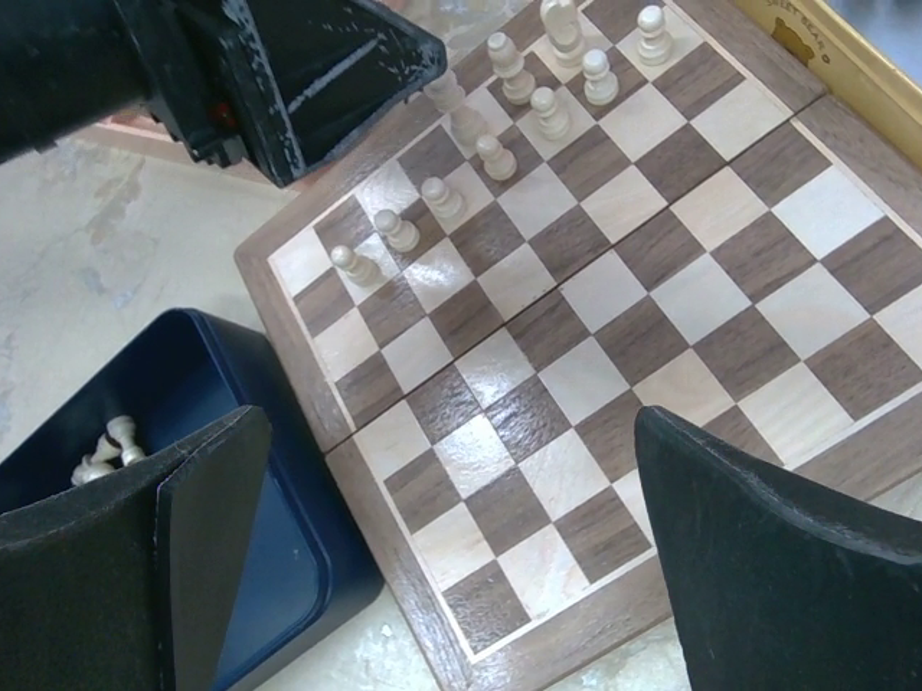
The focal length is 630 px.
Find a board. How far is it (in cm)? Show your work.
Pixel: (710, 267)
Endpoints: (332, 466), (884, 146)
Apparent size = √((884 − 332)² + (466 − 146)²) = 638 px
Physical size ≈ 28.5 cm
Depth = focal length × physical size ÷ apparent size = 630 × 28.5 ÷ 638 = 28.1 cm
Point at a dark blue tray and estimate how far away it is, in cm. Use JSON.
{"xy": [196, 367], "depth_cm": 39.3}
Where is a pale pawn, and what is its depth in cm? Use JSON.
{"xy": [497, 159], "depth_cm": 30.4}
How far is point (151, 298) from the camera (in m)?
0.427
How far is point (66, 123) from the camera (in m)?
0.186
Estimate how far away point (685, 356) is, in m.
0.267
